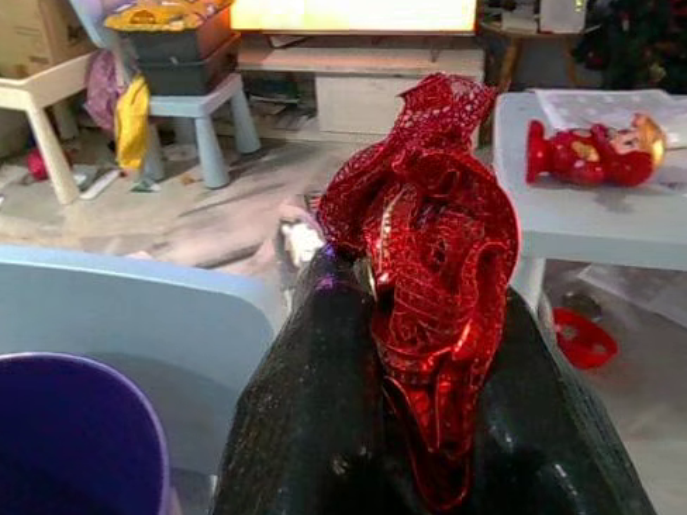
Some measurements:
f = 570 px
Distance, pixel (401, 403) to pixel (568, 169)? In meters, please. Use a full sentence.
The 3D distance between pixel (401, 403) and pixel (568, 169) comes to 0.835 m.
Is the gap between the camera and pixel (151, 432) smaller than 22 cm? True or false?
false
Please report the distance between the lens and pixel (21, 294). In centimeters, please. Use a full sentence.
The range from the camera to pixel (21, 294) is 47.6 cm.
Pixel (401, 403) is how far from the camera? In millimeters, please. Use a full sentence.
Looking through the camera, pixel (401, 403) is about 64 mm away.
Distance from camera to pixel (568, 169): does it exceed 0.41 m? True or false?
true
